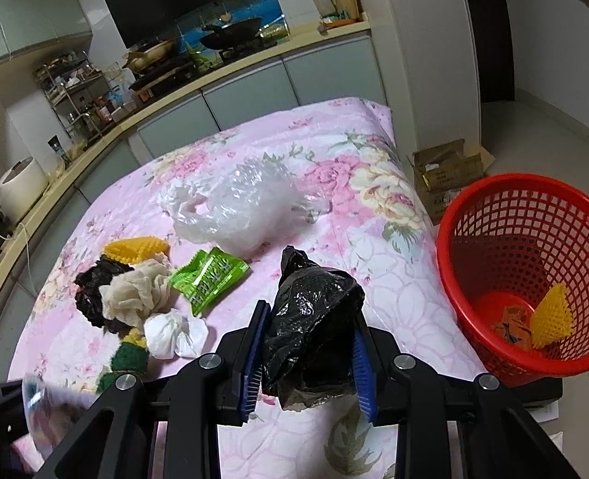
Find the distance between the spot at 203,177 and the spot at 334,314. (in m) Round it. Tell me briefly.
0.37 meters
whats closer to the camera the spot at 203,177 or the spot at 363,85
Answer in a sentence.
The spot at 203,177 is nearer the lens.
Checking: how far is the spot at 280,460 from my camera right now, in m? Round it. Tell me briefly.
0.12 meters from the camera.
